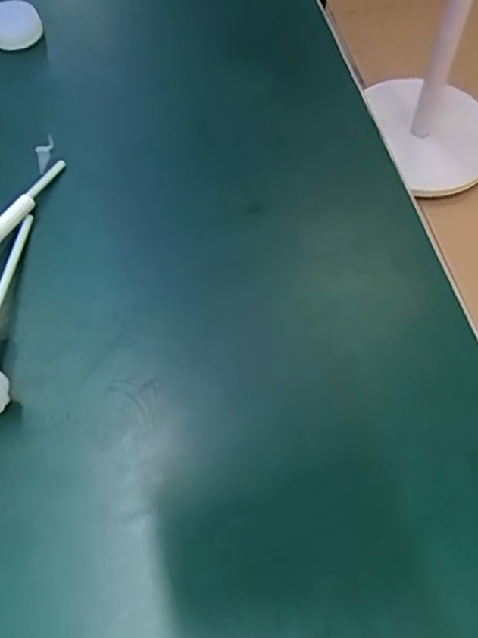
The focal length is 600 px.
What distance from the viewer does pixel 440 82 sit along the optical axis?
42.83 inches

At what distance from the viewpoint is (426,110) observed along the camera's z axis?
1124mm

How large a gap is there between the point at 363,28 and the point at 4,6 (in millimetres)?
1393

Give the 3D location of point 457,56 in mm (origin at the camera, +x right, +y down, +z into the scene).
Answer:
(379, -456, 1058)

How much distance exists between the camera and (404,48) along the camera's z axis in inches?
59.98

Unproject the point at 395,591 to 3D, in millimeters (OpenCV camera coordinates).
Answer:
(149, 261, 576)

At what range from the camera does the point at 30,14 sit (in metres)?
0.23

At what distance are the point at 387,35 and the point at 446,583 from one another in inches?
51.77

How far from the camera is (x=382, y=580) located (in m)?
0.58

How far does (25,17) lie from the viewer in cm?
22.9

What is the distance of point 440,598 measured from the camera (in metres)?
0.58

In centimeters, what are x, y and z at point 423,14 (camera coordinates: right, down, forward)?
(45.5, -74.9, 150.1)

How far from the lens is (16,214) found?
0.18 m

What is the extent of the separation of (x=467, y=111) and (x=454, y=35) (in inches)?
8.08

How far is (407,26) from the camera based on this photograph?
1504mm
